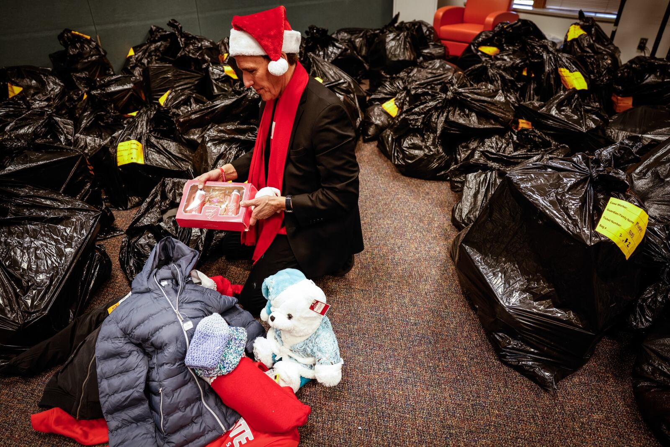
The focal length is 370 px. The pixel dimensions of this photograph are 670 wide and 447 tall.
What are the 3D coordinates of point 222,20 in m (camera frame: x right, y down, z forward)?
(-1.15, -2.06, 3.77)

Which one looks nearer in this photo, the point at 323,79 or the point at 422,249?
the point at 422,249

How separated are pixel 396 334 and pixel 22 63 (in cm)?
334

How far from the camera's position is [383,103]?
116 inches

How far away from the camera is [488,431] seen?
3.97 ft

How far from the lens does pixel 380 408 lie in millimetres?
1271

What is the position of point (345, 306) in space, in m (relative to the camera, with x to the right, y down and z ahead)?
(0.05, 0.37, 1.65)

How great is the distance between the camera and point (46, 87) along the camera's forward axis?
2633 millimetres

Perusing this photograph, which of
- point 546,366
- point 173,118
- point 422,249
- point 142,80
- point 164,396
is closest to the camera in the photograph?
point 164,396

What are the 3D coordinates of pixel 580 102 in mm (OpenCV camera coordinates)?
(1503, -738, 2266)

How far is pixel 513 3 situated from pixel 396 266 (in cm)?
434

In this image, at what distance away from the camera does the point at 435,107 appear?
93.8 inches

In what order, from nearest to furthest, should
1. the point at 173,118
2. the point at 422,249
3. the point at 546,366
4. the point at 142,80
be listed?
the point at 546,366 → the point at 422,249 → the point at 173,118 → the point at 142,80

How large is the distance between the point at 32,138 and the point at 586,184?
8.98 feet

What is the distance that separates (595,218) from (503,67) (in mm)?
1937

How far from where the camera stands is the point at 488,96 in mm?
2312

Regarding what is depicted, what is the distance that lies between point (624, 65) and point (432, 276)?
2.38 metres

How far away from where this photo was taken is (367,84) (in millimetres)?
4125

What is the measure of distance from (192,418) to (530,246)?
4.13 ft

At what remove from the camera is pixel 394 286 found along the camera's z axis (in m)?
1.75

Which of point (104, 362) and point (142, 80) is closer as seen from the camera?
point (104, 362)

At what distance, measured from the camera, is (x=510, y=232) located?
1.39m

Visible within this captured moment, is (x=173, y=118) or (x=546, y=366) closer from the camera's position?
(x=546, y=366)
